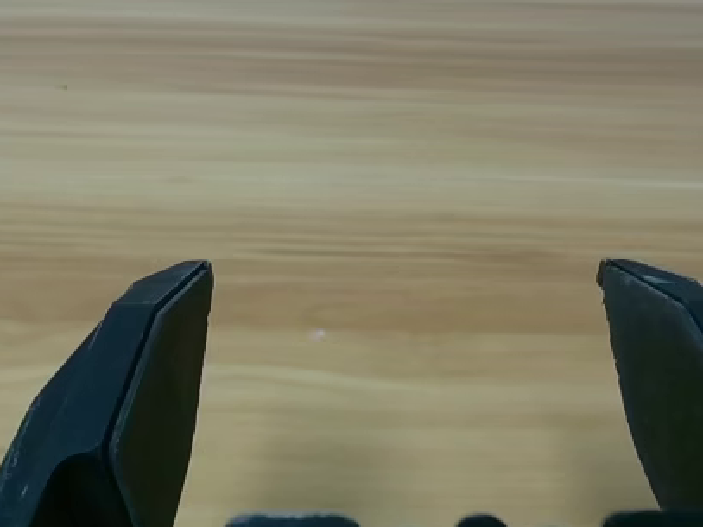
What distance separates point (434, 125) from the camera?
Estimated at 30.9 centimeters.

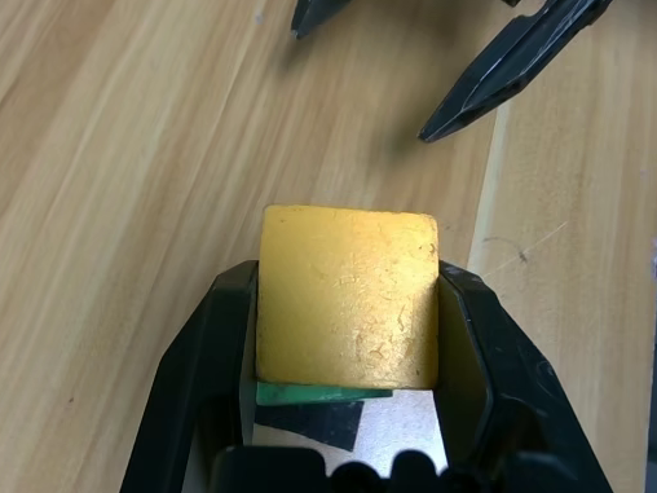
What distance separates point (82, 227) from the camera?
Estimated at 23.8 centimeters.

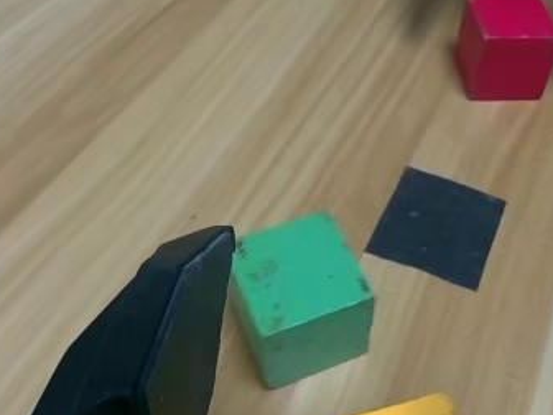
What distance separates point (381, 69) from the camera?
Estimated at 34.6 centimeters.

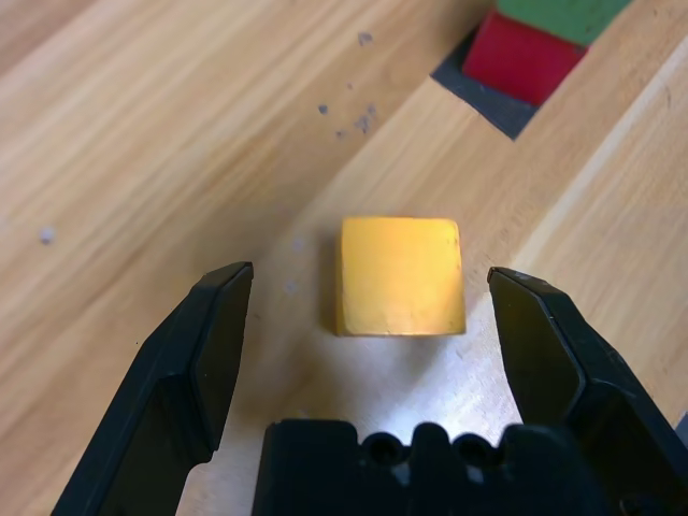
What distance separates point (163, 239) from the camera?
Estimated at 17.1 centimeters.

